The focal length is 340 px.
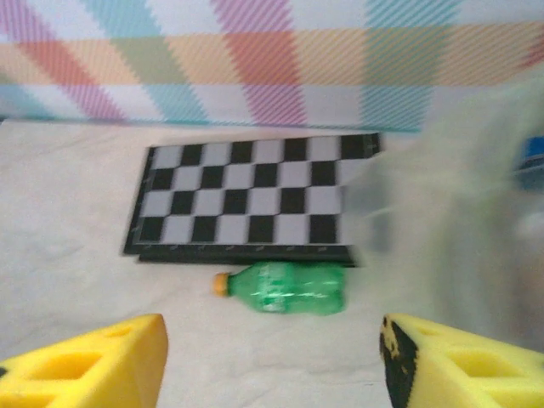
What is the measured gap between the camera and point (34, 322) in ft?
1.613

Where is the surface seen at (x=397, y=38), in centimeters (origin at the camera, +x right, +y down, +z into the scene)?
(14.9, -19.2, 38.2)

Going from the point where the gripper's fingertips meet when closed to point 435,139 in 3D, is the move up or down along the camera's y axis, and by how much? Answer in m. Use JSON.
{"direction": "up", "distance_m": 0.069}

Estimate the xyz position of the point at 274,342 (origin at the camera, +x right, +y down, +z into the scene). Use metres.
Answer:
(0.008, 0.171, 0.414)

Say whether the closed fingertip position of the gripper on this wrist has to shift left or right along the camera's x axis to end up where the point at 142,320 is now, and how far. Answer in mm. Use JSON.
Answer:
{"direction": "left", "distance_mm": 34}

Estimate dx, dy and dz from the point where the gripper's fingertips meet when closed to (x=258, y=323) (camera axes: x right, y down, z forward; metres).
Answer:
(-0.013, 0.117, 0.335)

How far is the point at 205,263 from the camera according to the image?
47.5 centimetres

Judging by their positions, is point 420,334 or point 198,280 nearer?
point 420,334

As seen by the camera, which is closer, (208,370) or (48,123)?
(208,370)

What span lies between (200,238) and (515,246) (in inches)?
14.04

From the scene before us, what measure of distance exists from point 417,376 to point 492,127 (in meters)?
0.150

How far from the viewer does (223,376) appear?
0.410 m

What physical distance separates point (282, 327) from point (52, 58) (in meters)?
0.542

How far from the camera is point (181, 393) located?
0.411 metres

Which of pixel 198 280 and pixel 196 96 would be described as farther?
pixel 196 96

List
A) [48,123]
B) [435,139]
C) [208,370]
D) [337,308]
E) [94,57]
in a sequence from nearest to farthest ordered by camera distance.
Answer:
[435,139], [337,308], [208,370], [94,57], [48,123]

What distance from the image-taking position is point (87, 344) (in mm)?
72

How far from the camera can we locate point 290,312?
0.382 meters

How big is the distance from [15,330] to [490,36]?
2.397 feet

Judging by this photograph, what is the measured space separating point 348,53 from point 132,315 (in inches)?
17.88

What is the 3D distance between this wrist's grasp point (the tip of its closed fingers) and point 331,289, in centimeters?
30.1

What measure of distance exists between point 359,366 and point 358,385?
0.77 inches

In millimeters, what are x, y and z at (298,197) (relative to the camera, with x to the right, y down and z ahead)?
(41, -10, 445)

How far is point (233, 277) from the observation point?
0.418 meters

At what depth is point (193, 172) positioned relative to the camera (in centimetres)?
49.6

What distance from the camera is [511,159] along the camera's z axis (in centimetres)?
16.9

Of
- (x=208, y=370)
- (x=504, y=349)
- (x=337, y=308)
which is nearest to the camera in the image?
(x=504, y=349)
